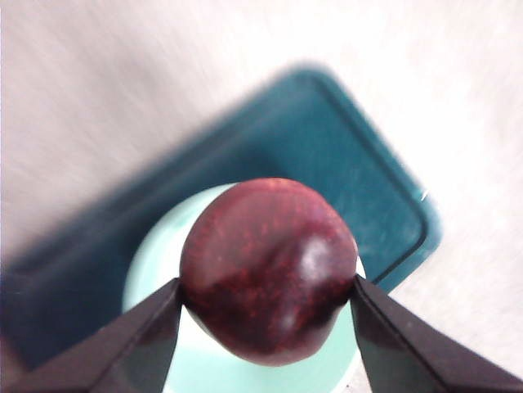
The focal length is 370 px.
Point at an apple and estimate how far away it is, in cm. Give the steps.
Pixel: (267, 264)
Opposite edges: (224, 346), (310, 188)
Size in the image = √((310 − 224)² + (346 − 188)²) = 180 px
True size ≈ 5.5 cm
Distance = focal length × true size / size in the image = 370 × 5.5 / 180 = 11.3 cm
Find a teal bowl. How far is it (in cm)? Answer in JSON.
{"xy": [204, 368], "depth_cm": 20.9}
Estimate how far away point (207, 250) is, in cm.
10.9
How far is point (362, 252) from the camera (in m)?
0.26
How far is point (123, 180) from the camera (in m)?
0.25
